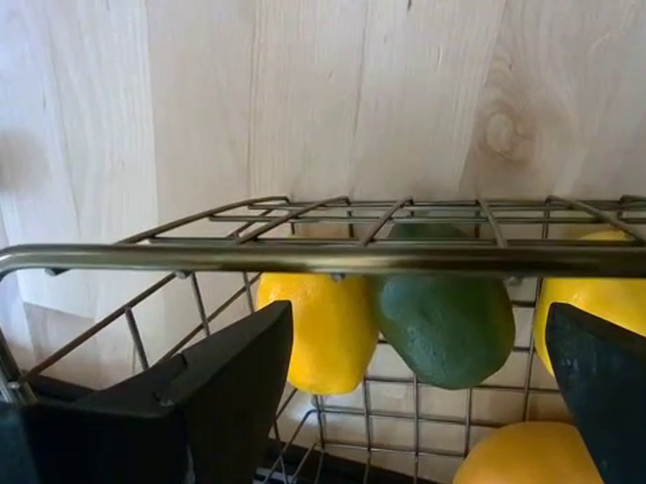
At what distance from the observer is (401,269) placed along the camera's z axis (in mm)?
71

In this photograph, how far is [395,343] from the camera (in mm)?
169

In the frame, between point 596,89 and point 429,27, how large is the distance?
6.8 cm

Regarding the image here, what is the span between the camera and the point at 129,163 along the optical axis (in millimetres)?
222

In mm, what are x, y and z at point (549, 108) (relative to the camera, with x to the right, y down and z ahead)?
(89, -52, 162)

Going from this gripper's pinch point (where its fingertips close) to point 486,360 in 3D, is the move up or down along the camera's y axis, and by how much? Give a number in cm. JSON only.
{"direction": "down", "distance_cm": 2.5}

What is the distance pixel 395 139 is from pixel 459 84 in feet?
0.111

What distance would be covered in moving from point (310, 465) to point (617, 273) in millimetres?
249

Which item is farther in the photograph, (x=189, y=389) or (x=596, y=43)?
(x=596, y=43)

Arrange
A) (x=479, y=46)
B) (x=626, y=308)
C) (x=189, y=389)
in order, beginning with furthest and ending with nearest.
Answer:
(x=479, y=46)
(x=626, y=308)
(x=189, y=389)

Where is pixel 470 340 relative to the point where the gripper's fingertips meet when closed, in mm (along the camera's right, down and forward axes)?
(34, 16, 48)

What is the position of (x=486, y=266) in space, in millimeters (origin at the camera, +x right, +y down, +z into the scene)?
(26, 4, 68)

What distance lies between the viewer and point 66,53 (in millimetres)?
206

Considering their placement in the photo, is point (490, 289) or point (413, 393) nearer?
point (490, 289)

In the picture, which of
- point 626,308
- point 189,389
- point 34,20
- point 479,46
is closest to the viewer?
point 189,389

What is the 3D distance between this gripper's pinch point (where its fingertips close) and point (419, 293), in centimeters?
5.1

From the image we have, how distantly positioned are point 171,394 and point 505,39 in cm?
16.2

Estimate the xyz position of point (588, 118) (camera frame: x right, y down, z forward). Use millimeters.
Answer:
(104, -48, 160)

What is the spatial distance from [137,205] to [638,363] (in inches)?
8.78

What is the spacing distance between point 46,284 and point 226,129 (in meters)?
0.158

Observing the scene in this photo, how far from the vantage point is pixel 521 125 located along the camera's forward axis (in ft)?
0.550

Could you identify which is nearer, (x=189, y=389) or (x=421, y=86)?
(x=189, y=389)

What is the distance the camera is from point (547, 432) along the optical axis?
19.9cm

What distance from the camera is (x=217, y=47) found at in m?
0.187

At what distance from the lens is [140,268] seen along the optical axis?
3.26 inches

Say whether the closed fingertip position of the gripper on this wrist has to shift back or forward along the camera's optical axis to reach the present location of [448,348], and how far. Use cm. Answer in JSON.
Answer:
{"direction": "forward", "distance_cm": 5.0}

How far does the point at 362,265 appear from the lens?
0.235 ft
